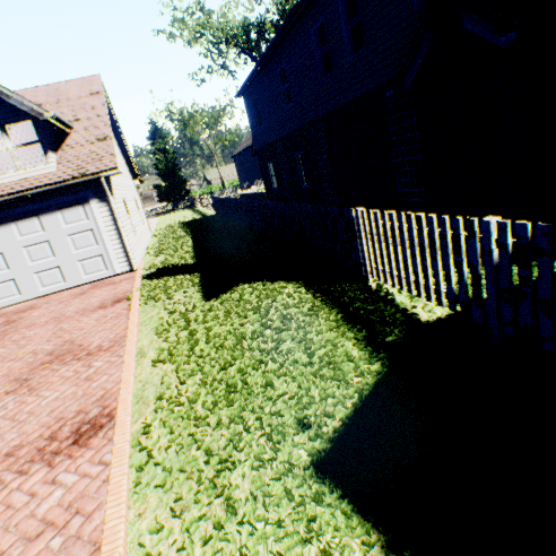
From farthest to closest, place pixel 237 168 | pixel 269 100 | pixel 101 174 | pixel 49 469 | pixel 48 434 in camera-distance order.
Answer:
pixel 237 168, pixel 269 100, pixel 101 174, pixel 48 434, pixel 49 469

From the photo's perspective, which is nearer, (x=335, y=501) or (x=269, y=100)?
(x=335, y=501)

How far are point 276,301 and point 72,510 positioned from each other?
430 cm

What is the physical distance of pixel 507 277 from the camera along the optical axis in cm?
376

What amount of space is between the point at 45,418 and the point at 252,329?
321cm

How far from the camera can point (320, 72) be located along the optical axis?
1225cm

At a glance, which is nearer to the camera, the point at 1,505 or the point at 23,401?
the point at 1,505

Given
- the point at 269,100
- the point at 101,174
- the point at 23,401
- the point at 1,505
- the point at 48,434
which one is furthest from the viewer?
the point at 269,100

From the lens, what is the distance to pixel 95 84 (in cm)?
1495

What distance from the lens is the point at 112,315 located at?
8.44 meters

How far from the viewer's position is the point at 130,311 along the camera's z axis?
823 centimetres

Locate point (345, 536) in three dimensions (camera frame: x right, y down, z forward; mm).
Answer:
(505, 1962, 2786)

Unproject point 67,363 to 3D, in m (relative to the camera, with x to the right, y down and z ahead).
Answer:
(-3.86, 1.56, 6.38)

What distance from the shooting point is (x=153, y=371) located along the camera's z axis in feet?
18.0

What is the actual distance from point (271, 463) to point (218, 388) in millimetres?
1460

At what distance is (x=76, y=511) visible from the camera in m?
3.32

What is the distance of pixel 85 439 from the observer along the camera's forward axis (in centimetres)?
427

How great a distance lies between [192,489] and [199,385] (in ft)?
4.97

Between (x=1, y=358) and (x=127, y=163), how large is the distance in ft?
50.4

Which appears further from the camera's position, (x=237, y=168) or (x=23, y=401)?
(x=237, y=168)

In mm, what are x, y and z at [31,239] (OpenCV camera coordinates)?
(-8316, -1312, 11662)

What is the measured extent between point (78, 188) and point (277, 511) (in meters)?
12.0

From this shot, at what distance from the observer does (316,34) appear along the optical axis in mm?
11981
